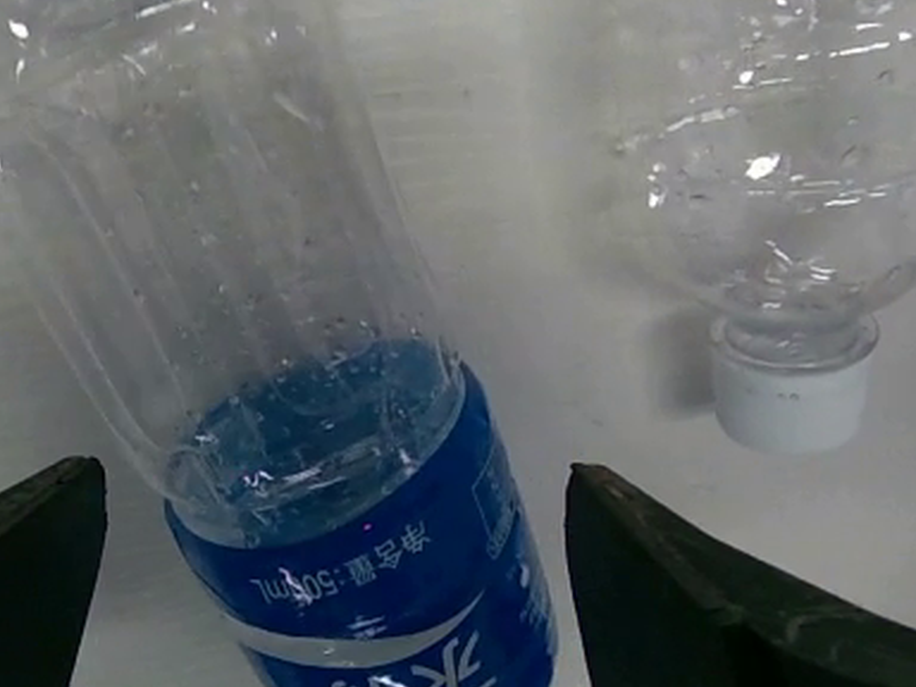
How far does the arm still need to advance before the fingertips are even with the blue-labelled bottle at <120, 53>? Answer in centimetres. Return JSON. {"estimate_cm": 7.5}
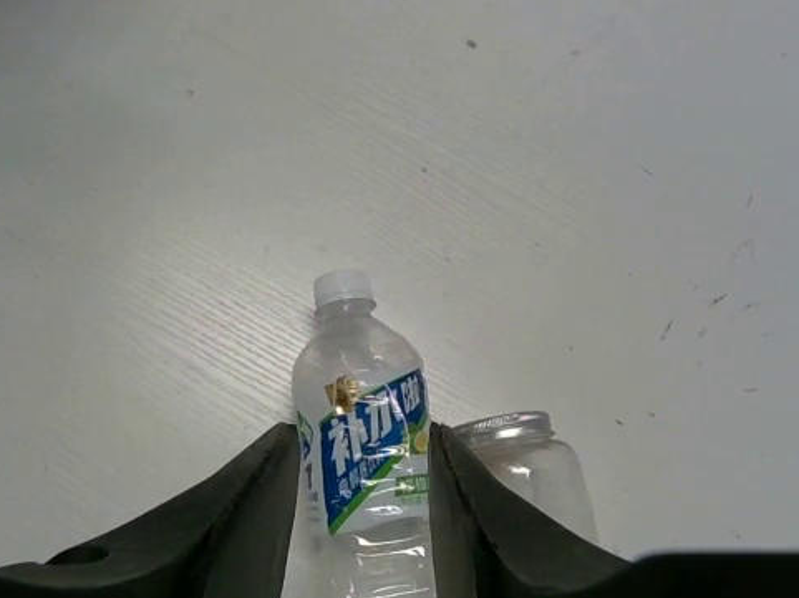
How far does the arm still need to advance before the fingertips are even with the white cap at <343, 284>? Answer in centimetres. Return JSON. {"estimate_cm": 16.0}
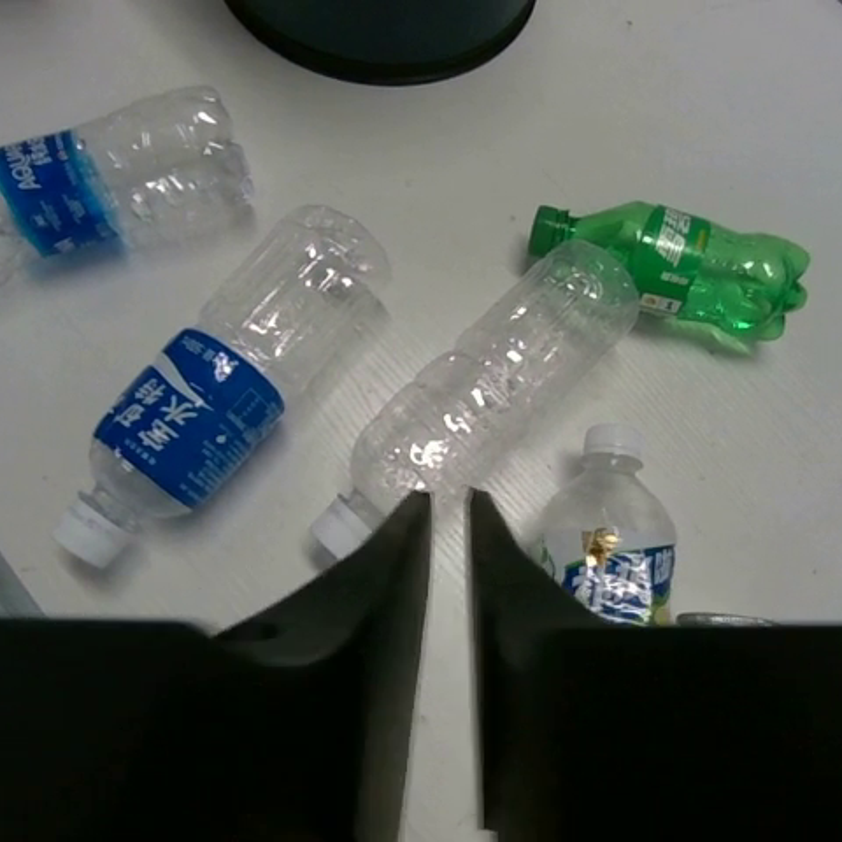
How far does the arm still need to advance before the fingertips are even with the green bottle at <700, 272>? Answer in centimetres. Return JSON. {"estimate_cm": 23.0}
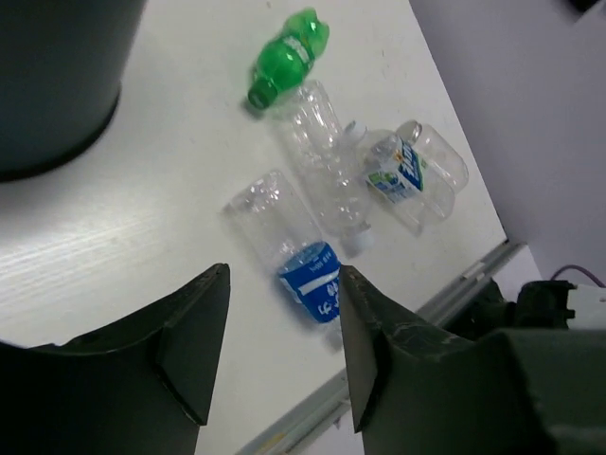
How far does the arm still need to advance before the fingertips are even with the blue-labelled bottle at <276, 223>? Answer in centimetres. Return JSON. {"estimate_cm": 20.1}
